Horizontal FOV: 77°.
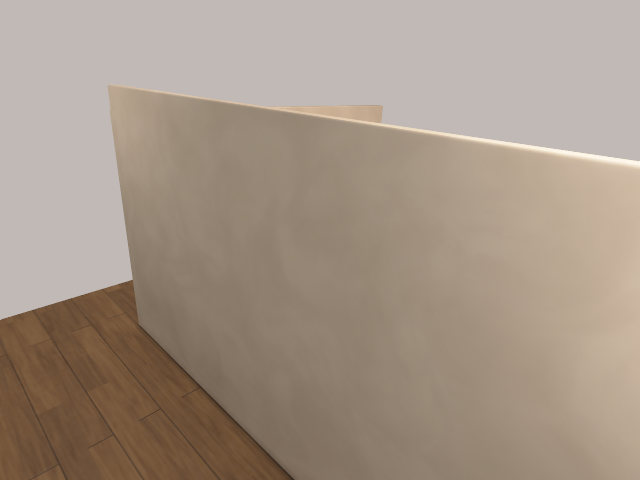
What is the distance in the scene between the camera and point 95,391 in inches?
102.44

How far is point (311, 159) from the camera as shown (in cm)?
146.0

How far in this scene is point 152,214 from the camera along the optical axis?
2.569 metres

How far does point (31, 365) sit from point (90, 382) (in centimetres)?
49.8

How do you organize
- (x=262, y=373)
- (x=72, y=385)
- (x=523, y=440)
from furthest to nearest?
(x=72, y=385), (x=262, y=373), (x=523, y=440)

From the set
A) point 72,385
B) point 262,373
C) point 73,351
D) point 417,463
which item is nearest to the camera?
point 417,463

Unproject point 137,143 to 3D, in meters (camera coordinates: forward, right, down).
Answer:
(2.470, -1.127, -0.596)

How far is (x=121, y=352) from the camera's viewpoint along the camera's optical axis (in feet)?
9.734

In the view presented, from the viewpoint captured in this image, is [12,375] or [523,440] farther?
[12,375]

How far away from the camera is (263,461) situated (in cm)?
220.4

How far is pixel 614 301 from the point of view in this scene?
35.54 inches

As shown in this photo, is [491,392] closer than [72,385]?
Yes

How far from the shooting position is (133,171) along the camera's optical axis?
2617mm

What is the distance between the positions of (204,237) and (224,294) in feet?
1.070

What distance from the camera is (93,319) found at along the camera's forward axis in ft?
10.913

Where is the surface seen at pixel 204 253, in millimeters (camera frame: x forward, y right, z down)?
(2205, -637, 74)

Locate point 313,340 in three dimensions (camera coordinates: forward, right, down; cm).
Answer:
(170.9, -2.8, 42.9)

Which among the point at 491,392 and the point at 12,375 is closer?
the point at 491,392

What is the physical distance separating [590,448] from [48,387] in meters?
2.963

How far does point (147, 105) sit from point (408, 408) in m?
2.049

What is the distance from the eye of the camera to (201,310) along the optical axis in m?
2.404

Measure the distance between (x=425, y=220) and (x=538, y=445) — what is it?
69.9 centimetres

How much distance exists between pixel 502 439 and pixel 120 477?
1.916 metres
